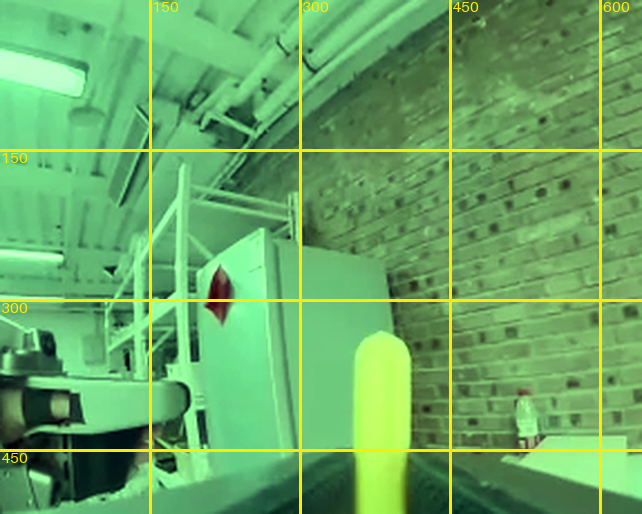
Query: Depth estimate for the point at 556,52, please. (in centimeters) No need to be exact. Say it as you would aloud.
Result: Ninety centimetres.
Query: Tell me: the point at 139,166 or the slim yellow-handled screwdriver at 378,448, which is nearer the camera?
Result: The slim yellow-handled screwdriver at 378,448.
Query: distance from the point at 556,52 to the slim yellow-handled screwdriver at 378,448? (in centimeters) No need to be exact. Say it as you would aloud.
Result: One hundred thirty-five centimetres.
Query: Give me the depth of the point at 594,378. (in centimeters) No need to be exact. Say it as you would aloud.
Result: Seventy-two centimetres.
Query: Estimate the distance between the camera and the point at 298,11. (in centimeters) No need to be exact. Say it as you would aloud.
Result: One hundred sixty-four centimetres.
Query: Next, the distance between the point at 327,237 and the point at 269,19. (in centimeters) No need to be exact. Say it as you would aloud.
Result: One hundred twenty-five centimetres.
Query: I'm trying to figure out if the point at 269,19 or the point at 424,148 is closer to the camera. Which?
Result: The point at 424,148.
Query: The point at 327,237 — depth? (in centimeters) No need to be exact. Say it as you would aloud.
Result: One hundred sixty-nine centimetres.
